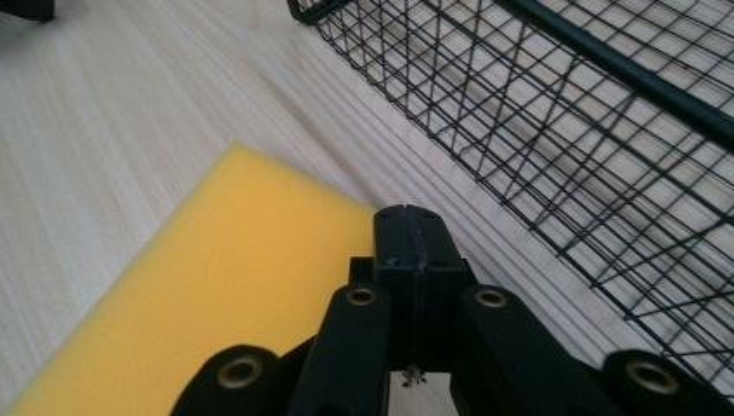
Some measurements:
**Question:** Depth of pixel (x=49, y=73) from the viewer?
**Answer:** 200 mm

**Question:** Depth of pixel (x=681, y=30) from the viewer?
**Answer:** 167 mm

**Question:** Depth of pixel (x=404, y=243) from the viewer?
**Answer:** 85 mm

